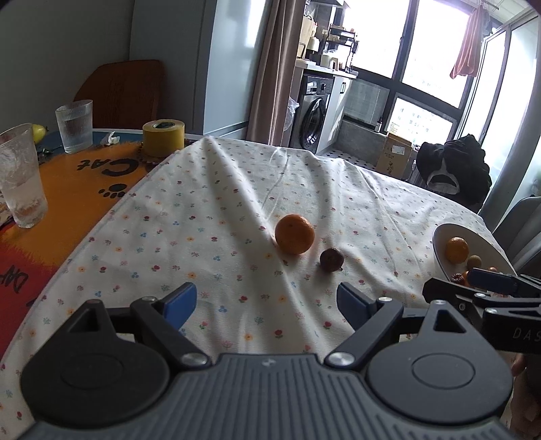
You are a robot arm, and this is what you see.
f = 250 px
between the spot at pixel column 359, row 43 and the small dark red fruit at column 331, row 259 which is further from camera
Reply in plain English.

Comparing the small dark red fruit at column 331, row 259 and the spot at pixel column 359, row 43, the more distant object is the spot at pixel column 359, row 43.

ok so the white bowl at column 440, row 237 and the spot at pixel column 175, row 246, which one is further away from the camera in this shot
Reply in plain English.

Between the white bowl at column 440, row 237 and the spot at pixel column 175, row 246, the more distant from the lens is the white bowl at column 440, row 237.

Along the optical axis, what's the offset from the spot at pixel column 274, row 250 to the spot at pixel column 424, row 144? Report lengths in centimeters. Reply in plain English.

Depth-wise, the spot at pixel column 424, row 144 exceeds the spot at pixel column 274, row 250 by 80.1 centimeters.

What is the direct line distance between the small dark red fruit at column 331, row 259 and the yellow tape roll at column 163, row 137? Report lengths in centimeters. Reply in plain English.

The segment joining the small dark red fruit at column 331, row 259 and the yellow tape roll at column 163, row 137 has a length of 33.9 centimeters.

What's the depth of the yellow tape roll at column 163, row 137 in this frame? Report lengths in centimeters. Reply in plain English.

The distance between the camera and the yellow tape roll at column 163, row 137 comes out to 39.1 centimeters.

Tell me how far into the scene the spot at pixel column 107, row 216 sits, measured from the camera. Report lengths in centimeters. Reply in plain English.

From the lens, the spot at pixel column 107, row 216 is about 25.9 centimeters away.

